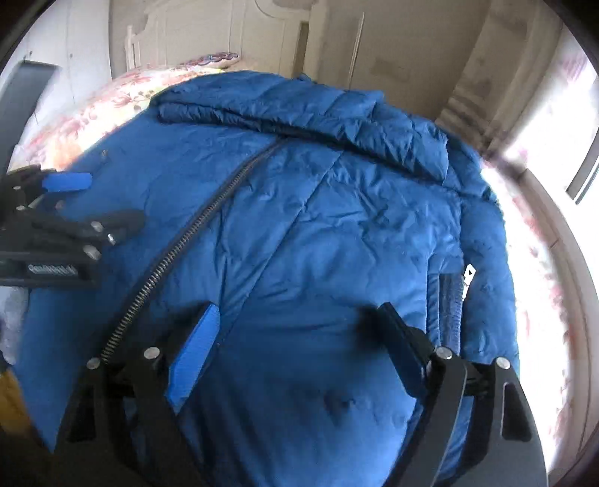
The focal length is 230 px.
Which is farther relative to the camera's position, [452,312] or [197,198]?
[197,198]

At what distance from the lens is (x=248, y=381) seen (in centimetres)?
9.1

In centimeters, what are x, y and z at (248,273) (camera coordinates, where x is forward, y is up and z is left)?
(12.2, -1.4, 2.7)

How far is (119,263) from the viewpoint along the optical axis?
0.370 ft

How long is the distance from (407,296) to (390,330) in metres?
0.042

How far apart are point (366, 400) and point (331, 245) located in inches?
3.55

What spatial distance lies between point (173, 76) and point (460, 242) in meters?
0.663

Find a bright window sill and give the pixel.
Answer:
[575, 248]

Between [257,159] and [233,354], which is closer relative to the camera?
[233,354]

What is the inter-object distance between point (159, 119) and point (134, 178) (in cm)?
16.4

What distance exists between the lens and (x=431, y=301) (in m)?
0.130

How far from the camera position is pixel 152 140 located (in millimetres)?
212

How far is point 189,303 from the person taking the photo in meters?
0.108

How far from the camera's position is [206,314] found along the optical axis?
9.6 centimetres

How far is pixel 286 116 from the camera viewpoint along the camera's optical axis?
22.2 cm

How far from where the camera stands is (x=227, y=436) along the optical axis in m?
0.073

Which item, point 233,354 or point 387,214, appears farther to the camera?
point 387,214

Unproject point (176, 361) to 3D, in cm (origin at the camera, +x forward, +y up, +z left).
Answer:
(6.6, -4.0, 4.3)
